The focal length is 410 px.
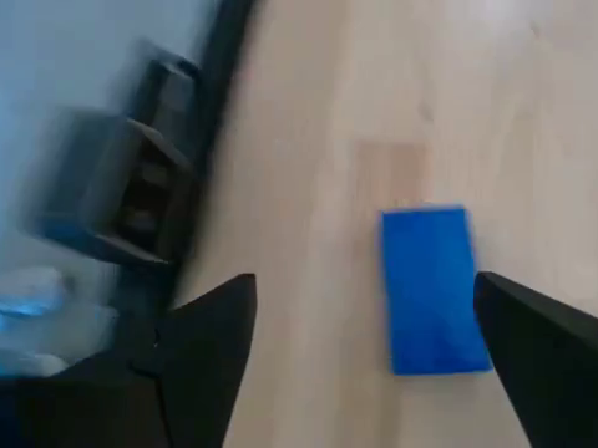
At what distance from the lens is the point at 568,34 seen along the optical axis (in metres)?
0.196

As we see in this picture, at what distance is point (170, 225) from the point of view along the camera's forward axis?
0.171 metres

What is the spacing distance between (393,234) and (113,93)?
0.167 m

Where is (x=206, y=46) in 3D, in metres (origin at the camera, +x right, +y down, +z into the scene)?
(-0.050, -0.096, 0.223)

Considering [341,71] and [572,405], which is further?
[341,71]

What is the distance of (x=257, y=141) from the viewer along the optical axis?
0.201 metres

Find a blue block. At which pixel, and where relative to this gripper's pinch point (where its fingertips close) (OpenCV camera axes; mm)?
(435, 289), offset (32, 7, 41)

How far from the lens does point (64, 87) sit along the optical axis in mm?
230

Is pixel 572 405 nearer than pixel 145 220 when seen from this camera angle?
Yes

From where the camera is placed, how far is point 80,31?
24.2 cm

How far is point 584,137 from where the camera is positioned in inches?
6.95

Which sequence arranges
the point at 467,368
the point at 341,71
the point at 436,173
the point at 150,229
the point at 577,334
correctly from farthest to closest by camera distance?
the point at 341,71
the point at 436,173
the point at 150,229
the point at 467,368
the point at 577,334

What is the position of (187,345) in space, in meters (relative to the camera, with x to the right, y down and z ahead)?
(-0.018, 0.020, 0.069)

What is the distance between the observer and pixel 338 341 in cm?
16.3

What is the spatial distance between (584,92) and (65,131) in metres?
0.224

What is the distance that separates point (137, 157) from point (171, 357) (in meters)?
0.103

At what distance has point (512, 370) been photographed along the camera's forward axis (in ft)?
0.279

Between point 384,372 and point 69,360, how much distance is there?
0.425ft
